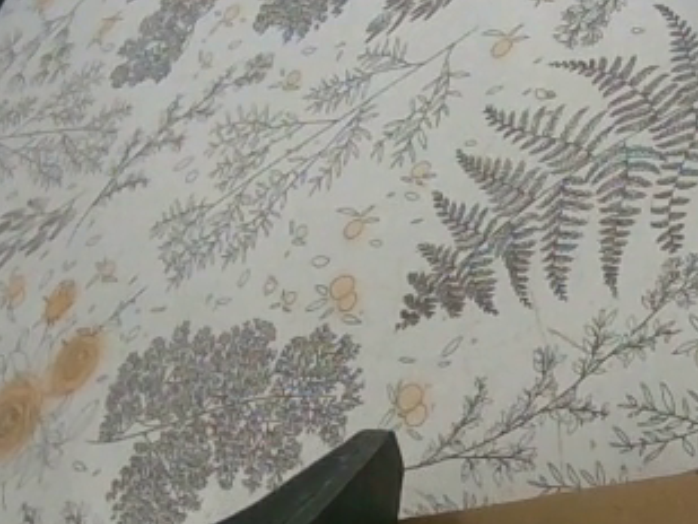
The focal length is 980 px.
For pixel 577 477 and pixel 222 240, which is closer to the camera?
pixel 577 477

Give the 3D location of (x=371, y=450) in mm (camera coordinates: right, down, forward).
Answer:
(3, 26, 138)

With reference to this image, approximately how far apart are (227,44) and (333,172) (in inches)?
4.73

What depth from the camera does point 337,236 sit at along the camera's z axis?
0.386 meters

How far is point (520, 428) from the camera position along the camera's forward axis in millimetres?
296

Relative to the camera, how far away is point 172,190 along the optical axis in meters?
0.465

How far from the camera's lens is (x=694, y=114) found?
306 mm

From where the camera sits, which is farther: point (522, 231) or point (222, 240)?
point (222, 240)

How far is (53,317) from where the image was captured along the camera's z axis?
1.567 ft

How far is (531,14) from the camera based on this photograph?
373mm

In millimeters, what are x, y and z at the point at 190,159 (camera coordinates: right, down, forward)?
(-66, -44, 467)

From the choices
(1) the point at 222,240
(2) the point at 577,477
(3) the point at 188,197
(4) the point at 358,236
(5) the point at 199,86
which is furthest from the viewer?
(5) the point at 199,86

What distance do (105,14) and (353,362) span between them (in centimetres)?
30.6

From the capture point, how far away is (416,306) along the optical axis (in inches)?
13.57

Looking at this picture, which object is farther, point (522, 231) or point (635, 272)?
point (522, 231)

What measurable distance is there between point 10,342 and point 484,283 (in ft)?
0.831

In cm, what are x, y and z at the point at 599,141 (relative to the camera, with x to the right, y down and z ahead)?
(8.4, -4.1, 32.6)

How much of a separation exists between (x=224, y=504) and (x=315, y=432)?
0.044 meters

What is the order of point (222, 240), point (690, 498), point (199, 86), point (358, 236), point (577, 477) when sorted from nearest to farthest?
1. point (690, 498)
2. point (577, 477)
3. point (358, 236)
4. point (222, 240)
5. point (199, 86)

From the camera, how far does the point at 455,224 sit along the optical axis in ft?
1.149

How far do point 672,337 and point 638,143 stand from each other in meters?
0.073

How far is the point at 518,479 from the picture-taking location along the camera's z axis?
28.8cm

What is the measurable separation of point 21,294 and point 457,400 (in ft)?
0.861
